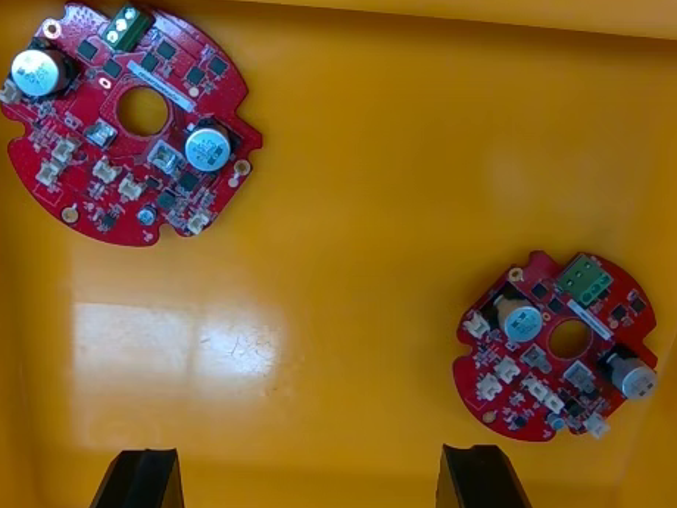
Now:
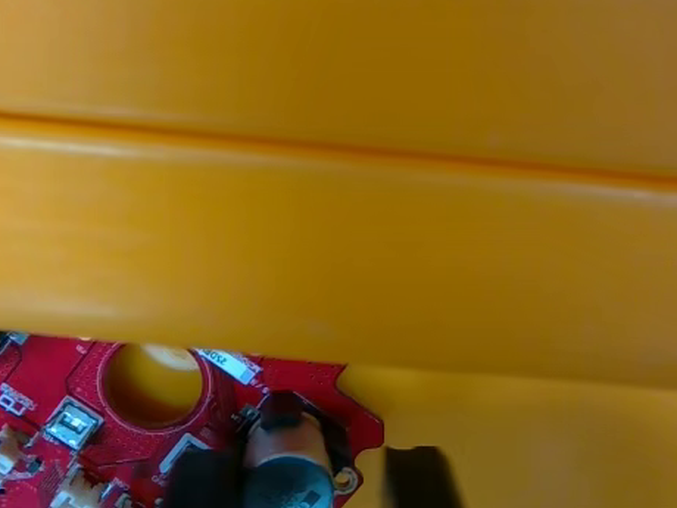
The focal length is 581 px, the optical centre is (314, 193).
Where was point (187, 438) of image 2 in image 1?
[160, 142]
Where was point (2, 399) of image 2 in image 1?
[66, 120]
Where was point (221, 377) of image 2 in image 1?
[177, 109]
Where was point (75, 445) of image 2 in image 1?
[103, 145]
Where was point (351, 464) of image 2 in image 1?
[245, 158]
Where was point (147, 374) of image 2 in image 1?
[139, 113]
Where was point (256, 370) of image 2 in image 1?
[194, 104]
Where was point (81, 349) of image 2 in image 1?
[105, 93]
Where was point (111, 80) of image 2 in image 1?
out of view
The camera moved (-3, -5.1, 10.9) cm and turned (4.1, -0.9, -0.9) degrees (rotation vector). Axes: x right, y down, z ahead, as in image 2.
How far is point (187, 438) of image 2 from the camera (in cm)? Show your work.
In image 1: (160, 142)
Lens distortion: small
With the camera's turn undone = (160, 142) rotated by (-4.1, 0.9, 0.9) degrees = (171, 182)
Disparity in y = 182 - 438 = -256 px
Pixels from centre = 182 - 193 = -11 px
Depth = (focal length · move down - pixels from centre · move ahead) / disparity = (581 · (-5.1) - (-11) · 10.9) / (-256) = (-2963.1 - (-119.9)) / (-256) = -2843.2 / (-256) = 11.1 cm
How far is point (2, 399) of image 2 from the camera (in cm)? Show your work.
In image 1: (66, 120)
Lens distortion: small
With the camera's turn undone = (66, 120) rotated by (-4.1, 0.9, 0.9) degrees = (79, 159)
Disparity in y = 159 - 399 = -240 px
Pixels from centre = 159 - 193 = -34 px
Depth = (focal length · move down - pixels from centre · move ahead) / disparity = (581 · (-5.1) - (-34) · 10.9) / (-240) = (-2963.1 - (-370.6)) / (-240) = -2592.5 / (-240) = 10.8 cm
